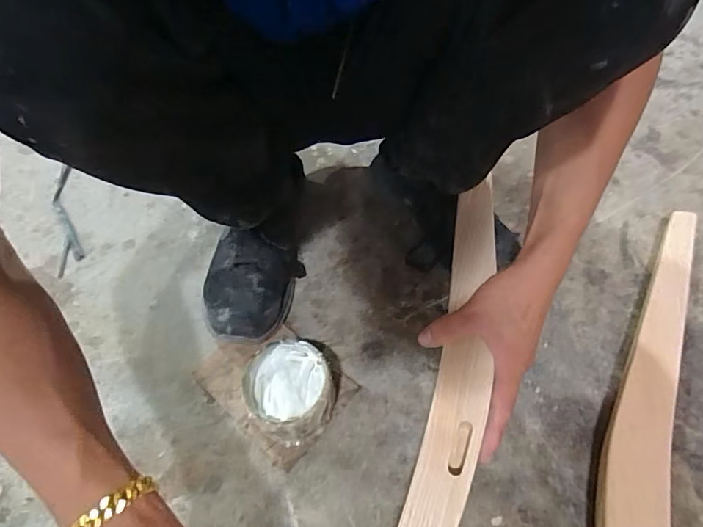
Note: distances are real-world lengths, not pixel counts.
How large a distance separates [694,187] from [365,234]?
0.430m

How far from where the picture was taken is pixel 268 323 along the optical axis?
0.471 meters

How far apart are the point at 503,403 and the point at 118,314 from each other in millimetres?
430

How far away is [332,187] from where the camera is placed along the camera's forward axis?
611 millimetres

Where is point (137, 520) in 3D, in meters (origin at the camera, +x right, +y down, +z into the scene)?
(-0.124, 0.148, 0.261)

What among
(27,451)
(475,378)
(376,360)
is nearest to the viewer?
(27,451)

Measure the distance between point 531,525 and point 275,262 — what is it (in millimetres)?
341

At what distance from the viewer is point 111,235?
0.591 metres

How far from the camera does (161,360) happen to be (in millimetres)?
487

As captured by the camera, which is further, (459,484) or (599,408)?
(599,408)

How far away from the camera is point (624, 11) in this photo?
0.226 m

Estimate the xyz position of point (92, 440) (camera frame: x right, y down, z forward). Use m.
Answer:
(-0.158, 0.108, 0.276)

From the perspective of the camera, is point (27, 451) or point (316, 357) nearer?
point (27, 451)

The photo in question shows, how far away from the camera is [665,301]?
0.438 m

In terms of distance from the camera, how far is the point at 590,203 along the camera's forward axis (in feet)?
1.177

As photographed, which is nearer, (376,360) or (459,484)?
(459,484)

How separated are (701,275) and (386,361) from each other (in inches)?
14.54

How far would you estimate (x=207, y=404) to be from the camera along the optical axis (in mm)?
452

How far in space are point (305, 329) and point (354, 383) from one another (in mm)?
83

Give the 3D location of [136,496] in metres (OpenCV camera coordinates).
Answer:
(-0.128, 0.139, 0.269)

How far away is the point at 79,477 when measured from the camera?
0.263m

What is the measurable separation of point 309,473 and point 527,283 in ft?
0.832

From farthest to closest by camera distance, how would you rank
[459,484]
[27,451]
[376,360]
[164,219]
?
[164,219] > [376,360] > [459,484] > [27,451]
